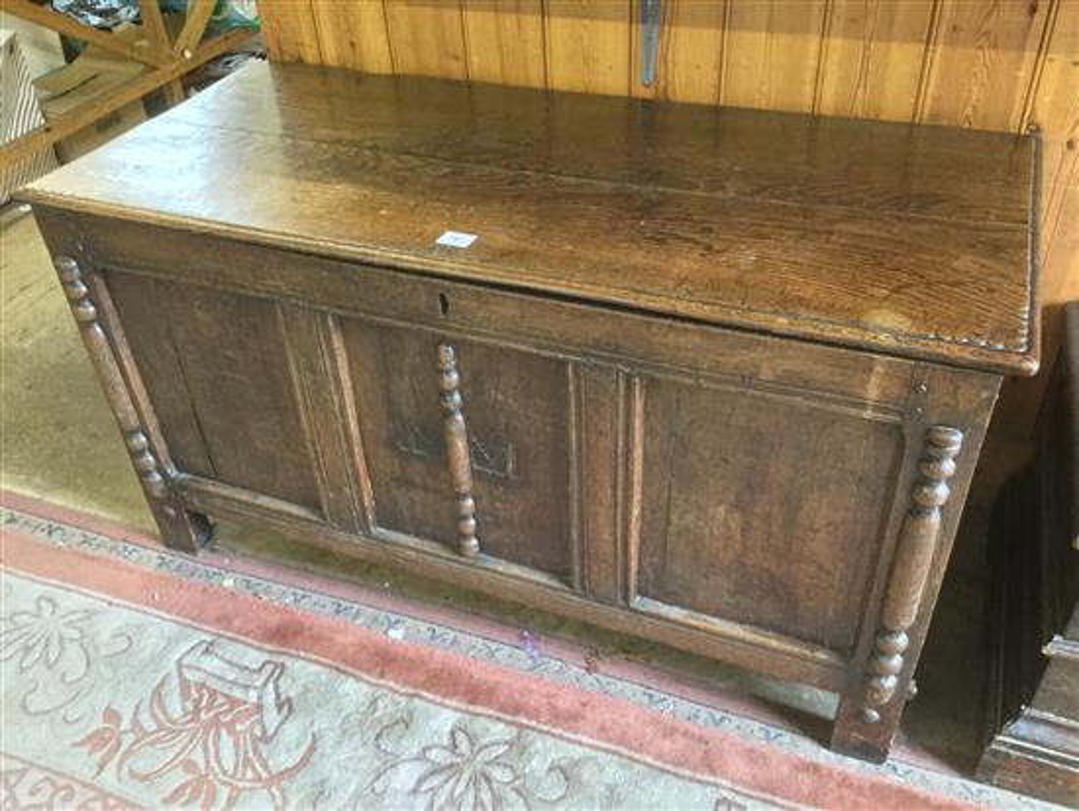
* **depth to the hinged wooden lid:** 1.80 m
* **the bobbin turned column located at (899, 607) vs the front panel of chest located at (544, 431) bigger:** the front panel of chest
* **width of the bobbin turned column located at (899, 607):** 0.04 m
